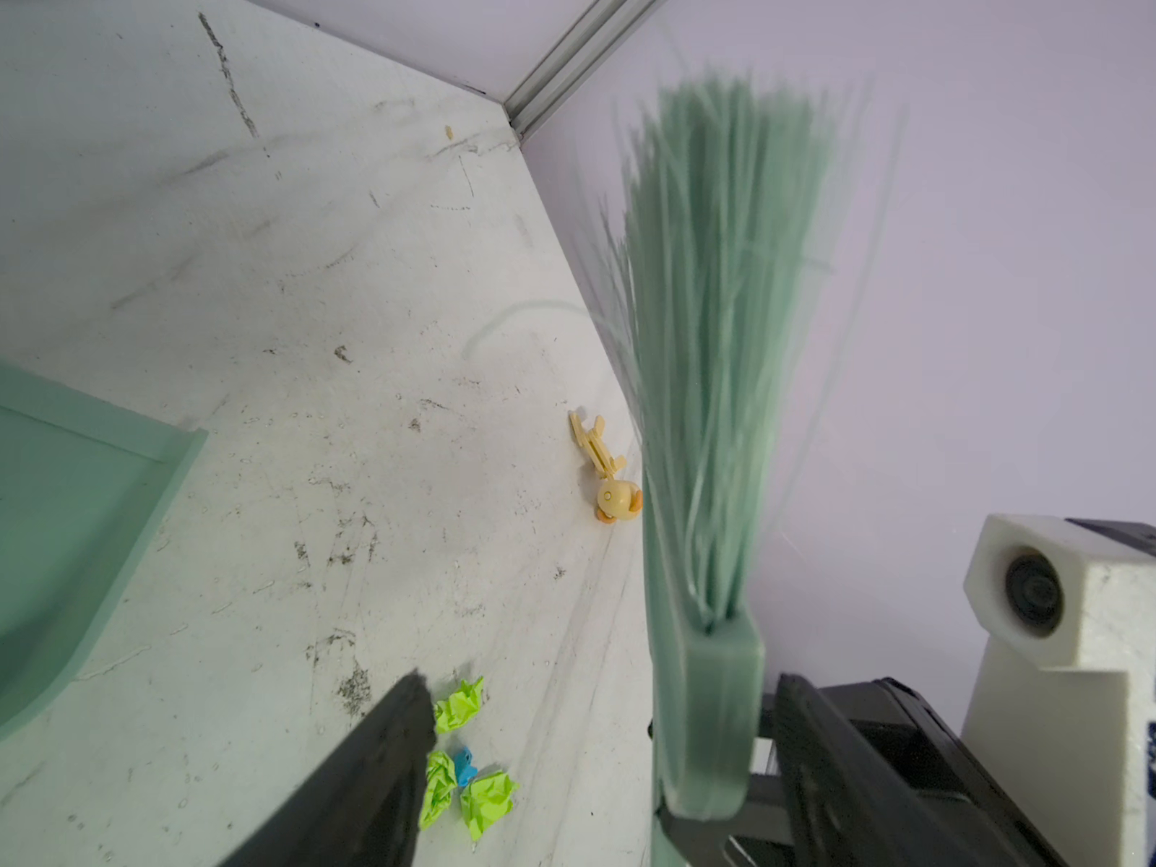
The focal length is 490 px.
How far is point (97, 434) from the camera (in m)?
0.192
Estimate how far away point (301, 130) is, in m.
0.310
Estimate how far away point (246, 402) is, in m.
0.237
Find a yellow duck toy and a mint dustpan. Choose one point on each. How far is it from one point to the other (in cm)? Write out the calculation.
Yellow duck toy: pixel (618, 495), depth ≈ 40.4 cm
Mint dustpan: pixel (55, 474), depth ≈ 18.0 cm
Difference in the image plane ≈ 21.6 cm
Depth difference = 40.4 - 18.0 = 22.4 cm
Straight-line distance = sqrt(difference in the image plane^2 + depth difference^2) = sqrt(21.6^2 + 22.4^2) = 31.1 cm
